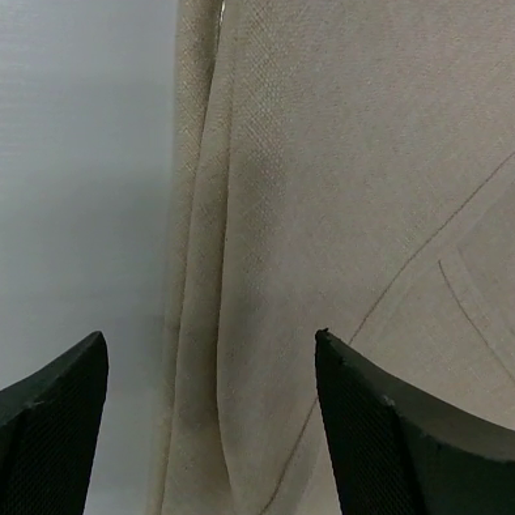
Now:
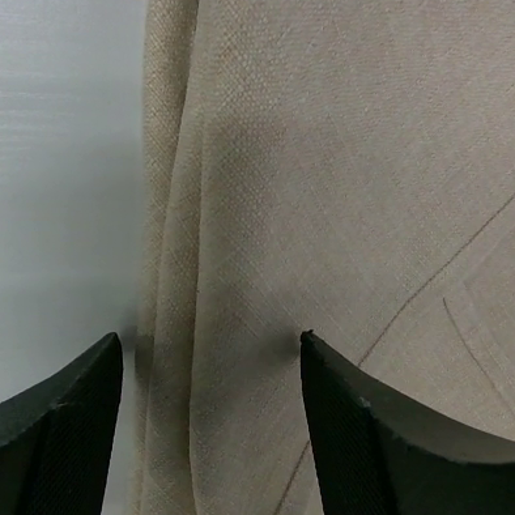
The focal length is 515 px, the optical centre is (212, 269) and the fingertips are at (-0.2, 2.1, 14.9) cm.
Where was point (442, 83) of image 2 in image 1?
[434, 61]
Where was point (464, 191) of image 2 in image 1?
[456, 161]
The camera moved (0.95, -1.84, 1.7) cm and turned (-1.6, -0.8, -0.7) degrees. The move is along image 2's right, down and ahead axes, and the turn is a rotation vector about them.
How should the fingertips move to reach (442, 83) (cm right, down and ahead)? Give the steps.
Match in image 1: (434, 61)
Lens distortion: small
Without the rotation = (434, 61) rotated by (1.6, 0.8, 0.7) degrees = (448, 46)
Parallax in y = 46 - 83 = -37 px
Pixels from centre = 46 - 269 = -223 px
Depth = (focal length * move down - pixels from centre * move ahead) / parallax = (515 * (-1.84) - (-223) * 1.7) / (-37) = (-947.6 - (-379.1)) / (-37) = -568.5 / (-37) = 15.4 cm
Right of the camera = (x - centre x) * depth / focal length = (442 - 212) * 15.4 / 515 = 6.9 cm
Down from the camera = (y - centre y) * depth / focal length = (83 - 269) * 15.4 / 515 = -5.6 cm
From the fingertips = (right, down, depth) - fingertips = (6.9, -5.6, 15.4) - (-0.2, 2.1, 14.9) = (7.1, -7.7, 0.5) cm
Between the fingers? no
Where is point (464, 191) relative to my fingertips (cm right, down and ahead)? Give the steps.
Match in image 1: (456, 161)
Lens distortion: small
Without the rotation = (456, 161) rotated by (1.6, 0.8, 0.7) degrees = (468, 148)
Parallax in y = 148 - 191 = -43 px
Pixels from centre = 148 - 269 = -121 px
Depth = (focal length * move down - pixels from centre * move ahead) / parallax = (515 * (-1.84) - (-121) * 1.7) / (-43) = (-947.6 - (-205.7)) / (-43) = -741.9 / (-43) = 17.3 cm
Right of the camera: about 8.6 cm
Down from the camera: about -2.7 cm
From the fingertips = (right, down, depth) - fingertips = (8.6, -2.7, 17.3) - (-0.2, 2.1, 14.9) = (8.8, -4.8, 2.4) cm
Between the fingers? no
